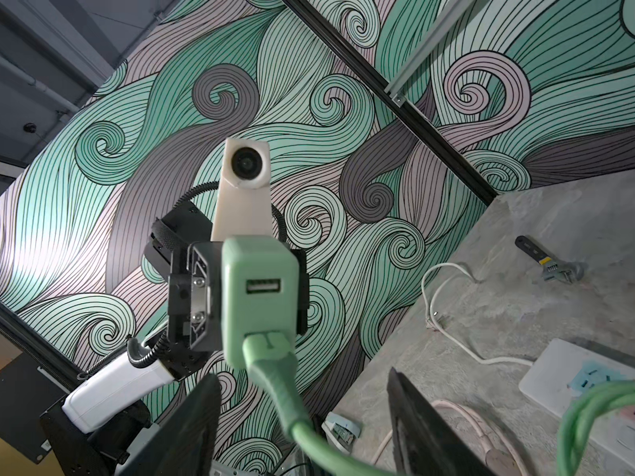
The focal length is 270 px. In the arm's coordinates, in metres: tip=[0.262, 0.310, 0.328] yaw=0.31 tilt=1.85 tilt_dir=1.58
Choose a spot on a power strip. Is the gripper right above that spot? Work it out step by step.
Power strip: pixel (569, 369)
Spot straight below the gripper: (297, 387)
Gap right in the picture ≈ 0.136 m
Gap up in the picture ≈ 0.195 m
Picture right, in the arm's axes = (cos(yaw), sin(yaw)) = (cos(0.31), sin(0.31)) = (0.952, 0.305)
Picture up, in the arm's axes = (-sin(yaw), cos(yaw)) = (-0.305, 0.952)
Move = gap right × picture right + gap up × picture up = 0.136 × (0.952, 0.305) + 0.195 × (-0.305, 0.952) = (0.070, 0.227) m
Target = tip + move = (0.262, 0.310) + (0.070, 0.227) = (0.332, 0.537) m
Distance to move = √(0.070² + 0.227²) = 0.238 m
Lined up (within 0.02 m)? 0.238 ≥ 0.02, so no
